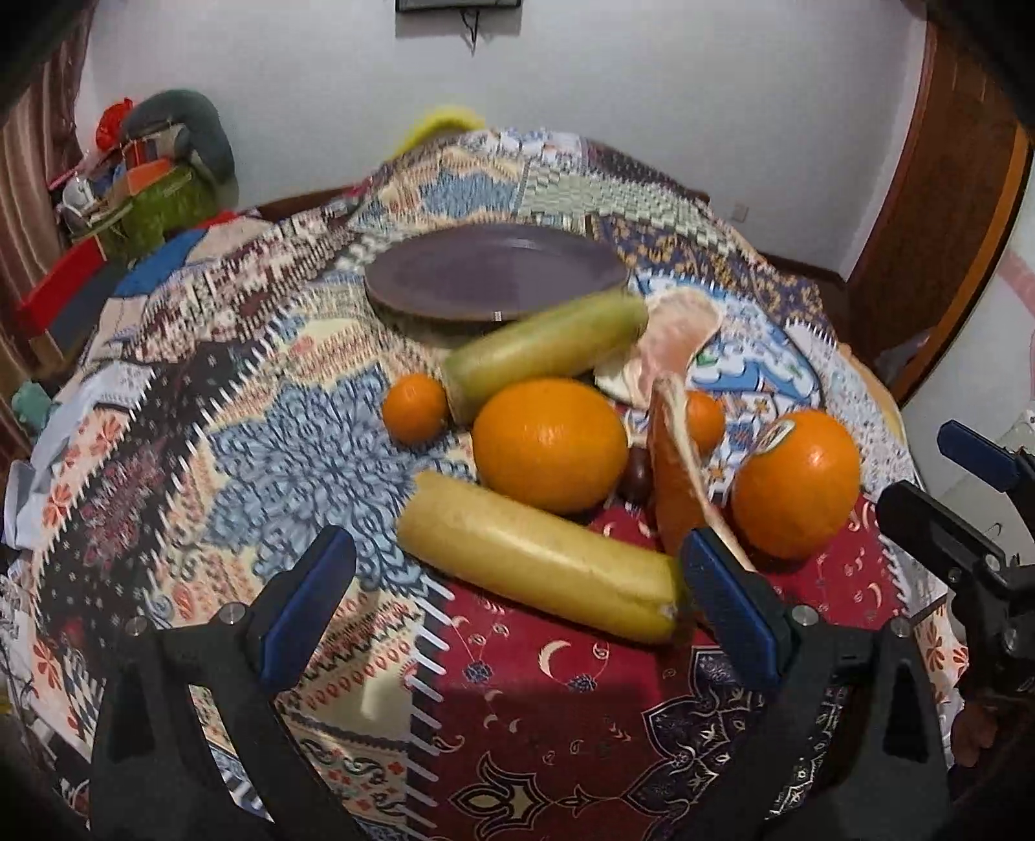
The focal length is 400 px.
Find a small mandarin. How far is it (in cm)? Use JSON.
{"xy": [414, 408], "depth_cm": 17.1}
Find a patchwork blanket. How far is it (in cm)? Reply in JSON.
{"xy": [279, 453], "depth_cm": 16.3}
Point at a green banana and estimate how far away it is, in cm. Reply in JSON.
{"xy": [544, 353], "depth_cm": 18.6}
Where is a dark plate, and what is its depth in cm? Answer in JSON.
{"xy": [495, 275], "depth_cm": 27.7}
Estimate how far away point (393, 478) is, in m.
0.168
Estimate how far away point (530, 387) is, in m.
0.159
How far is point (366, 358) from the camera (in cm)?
21.3
